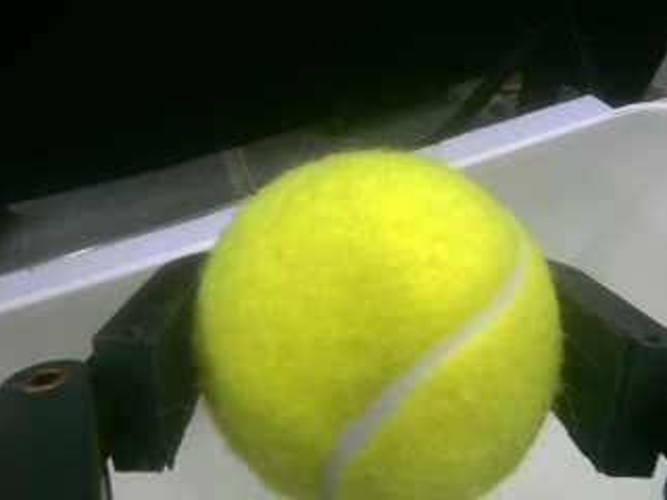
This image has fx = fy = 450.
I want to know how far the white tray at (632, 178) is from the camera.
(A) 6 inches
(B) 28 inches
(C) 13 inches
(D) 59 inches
(A) 6 inches

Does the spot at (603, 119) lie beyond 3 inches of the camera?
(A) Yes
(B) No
(A) Yes

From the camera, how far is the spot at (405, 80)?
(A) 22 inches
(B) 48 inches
(B) 48 inches

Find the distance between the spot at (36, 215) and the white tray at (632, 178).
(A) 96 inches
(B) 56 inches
(B) 56 inches

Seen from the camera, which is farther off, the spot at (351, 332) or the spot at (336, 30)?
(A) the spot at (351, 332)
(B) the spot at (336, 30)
(B) the spot at (336, 30)

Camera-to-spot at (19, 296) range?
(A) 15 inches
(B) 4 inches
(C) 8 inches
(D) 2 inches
(B) 4 inches

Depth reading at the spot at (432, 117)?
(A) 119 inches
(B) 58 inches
(B) 58 inches

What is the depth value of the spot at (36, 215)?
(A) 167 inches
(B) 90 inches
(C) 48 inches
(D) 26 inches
(C) 48 inches

